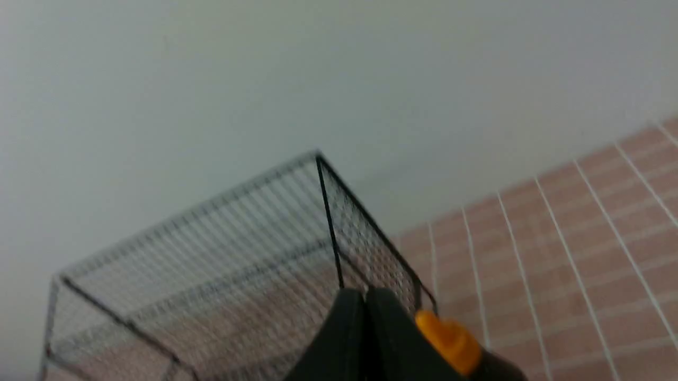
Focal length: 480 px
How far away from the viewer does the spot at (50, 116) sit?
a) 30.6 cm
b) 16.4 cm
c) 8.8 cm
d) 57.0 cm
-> d
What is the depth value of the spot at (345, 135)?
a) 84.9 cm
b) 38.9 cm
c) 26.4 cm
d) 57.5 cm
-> d
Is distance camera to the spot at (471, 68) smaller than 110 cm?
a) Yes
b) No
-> a
